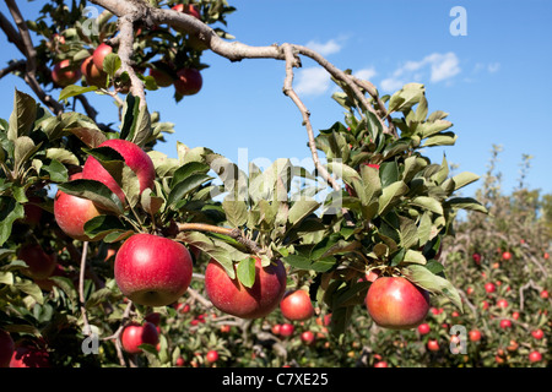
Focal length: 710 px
1. how wide the ripe red apple at pixel 243,294 is, in cm?
approx. 7.7 cm
2. From this vantage point, how far off is the ripe red apple at pixel 243,294, in cm?
approx. 68.9 cm
3. what depth is the apple leaf at pixel 93,194 at
[cm]
approx. 64.0 cm
